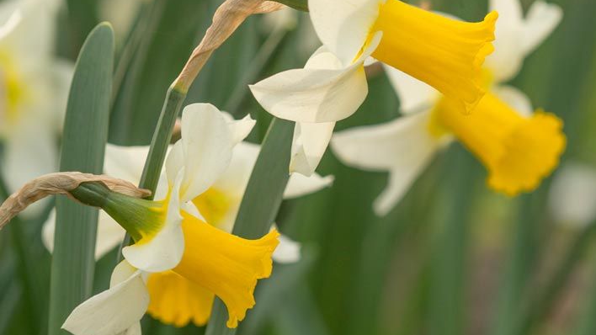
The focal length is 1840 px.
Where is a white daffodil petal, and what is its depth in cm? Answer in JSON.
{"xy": [316, 91], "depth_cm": 42.4}
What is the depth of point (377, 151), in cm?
55.1
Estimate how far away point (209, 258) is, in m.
0.428
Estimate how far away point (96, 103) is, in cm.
45.0
